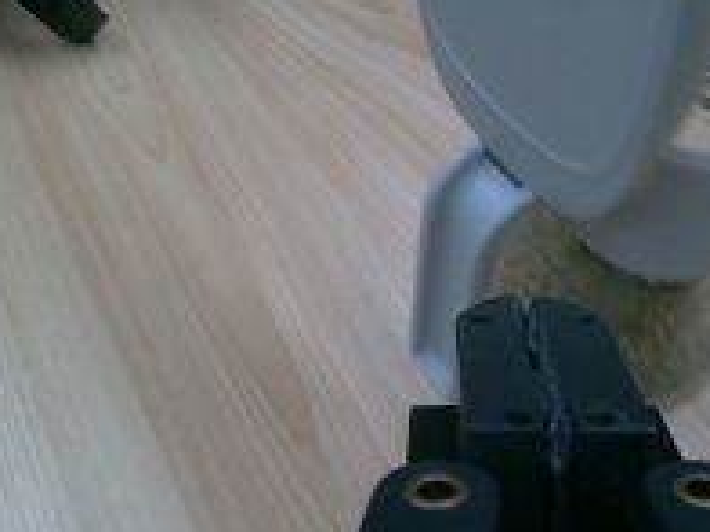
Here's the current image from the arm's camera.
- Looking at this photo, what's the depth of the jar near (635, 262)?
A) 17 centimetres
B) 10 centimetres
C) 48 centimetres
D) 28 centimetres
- A
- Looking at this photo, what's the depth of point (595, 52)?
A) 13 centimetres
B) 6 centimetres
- A
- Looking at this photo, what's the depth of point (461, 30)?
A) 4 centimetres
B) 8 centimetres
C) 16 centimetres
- C
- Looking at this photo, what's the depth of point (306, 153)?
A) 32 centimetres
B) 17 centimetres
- A
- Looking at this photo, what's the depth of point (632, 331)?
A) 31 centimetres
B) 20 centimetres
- B
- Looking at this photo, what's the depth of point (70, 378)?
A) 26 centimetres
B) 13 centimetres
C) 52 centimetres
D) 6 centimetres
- A
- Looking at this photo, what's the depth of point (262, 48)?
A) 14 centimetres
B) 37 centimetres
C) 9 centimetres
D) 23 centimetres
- B
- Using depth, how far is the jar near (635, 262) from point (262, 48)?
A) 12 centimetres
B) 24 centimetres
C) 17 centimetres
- B
